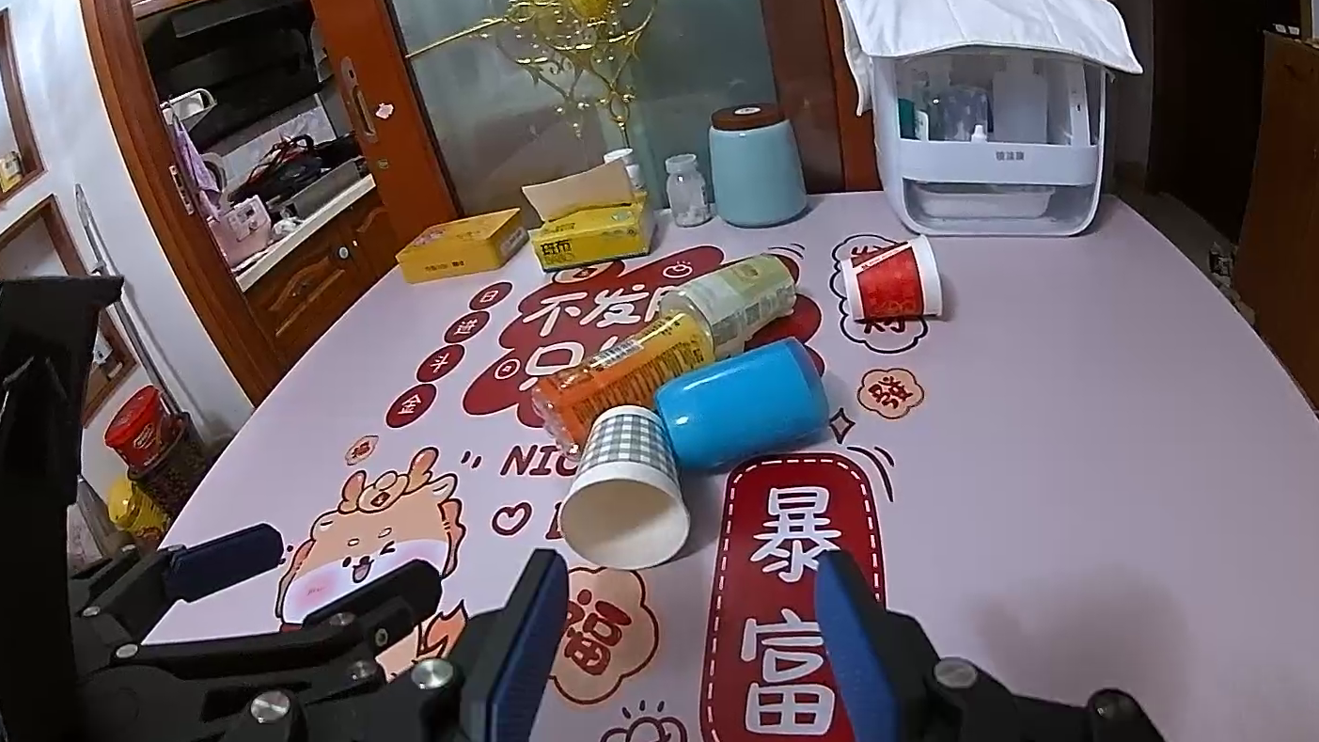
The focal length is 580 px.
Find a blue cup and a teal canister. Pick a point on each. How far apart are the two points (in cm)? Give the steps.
Blue cup: pixel (760, 402), depth ≈ 35.3 cm
Teal canister: pixel (754, 152), depth ≈ 60.0 cm
Offset in the image plane ≈ 28.7 cm
Depth offset = 60.0 − 35.3 = 24.7 cm
Straight-line distance = √(offset in the image plane² + depth offset²) = √(28.7² + 24.7²) = 37.9 cm
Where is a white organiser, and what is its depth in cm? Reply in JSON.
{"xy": [952, 21], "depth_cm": 39.7}
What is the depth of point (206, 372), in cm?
117.3
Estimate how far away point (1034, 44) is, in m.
0.374
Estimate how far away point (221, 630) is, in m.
0.337
